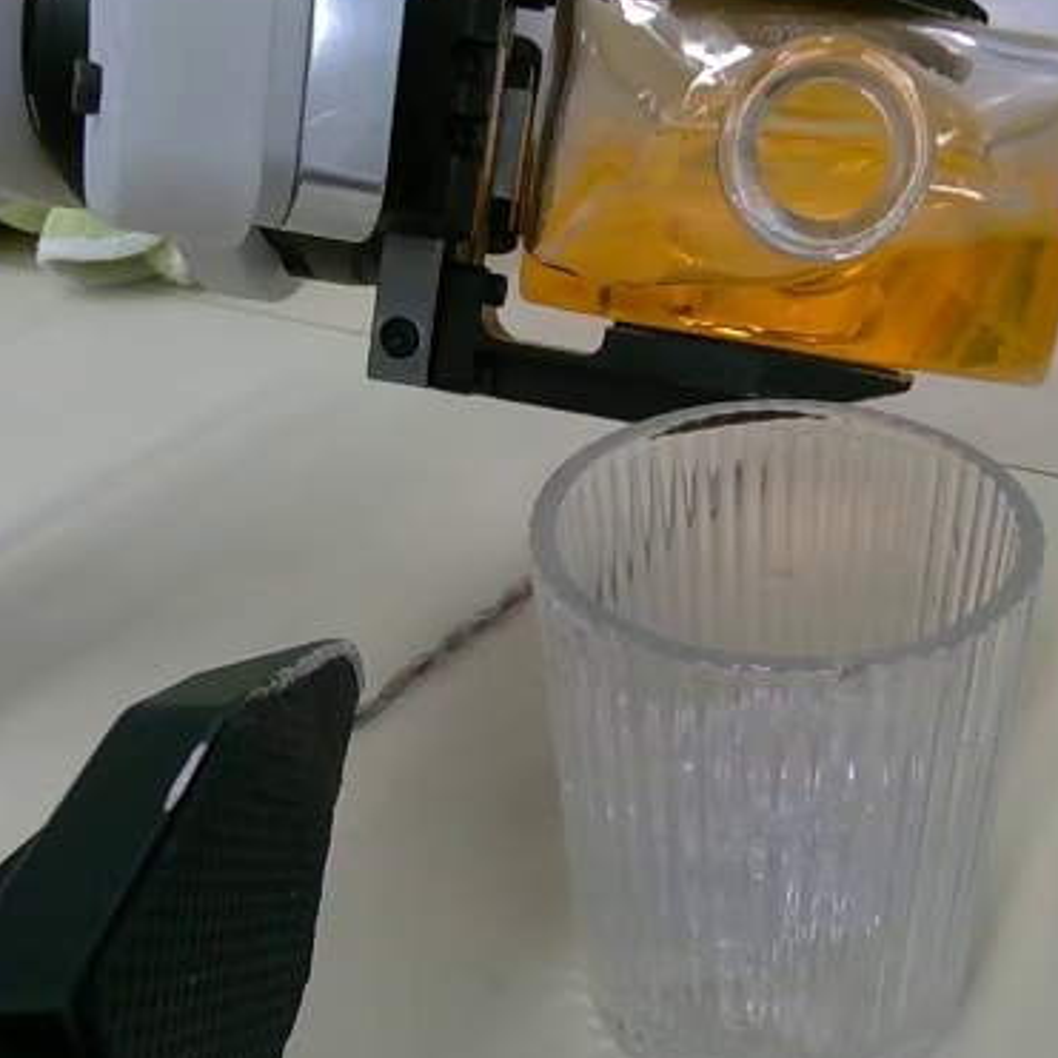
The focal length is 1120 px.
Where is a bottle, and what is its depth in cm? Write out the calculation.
Location: (839, 183)
Edge pixels: (782, 346), (842, 9)
Apparent size = sqrt((842 - 782)**2 + (346 - 9)**2) = 342 px
Physical size ~ 4.8 cm
Depth = focal length * physical size / apparent size = 1120 * 4.8 / 342 = 15.7 cm
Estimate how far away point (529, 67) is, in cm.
16.4
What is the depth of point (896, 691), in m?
0.128
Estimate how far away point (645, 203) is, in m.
0.166
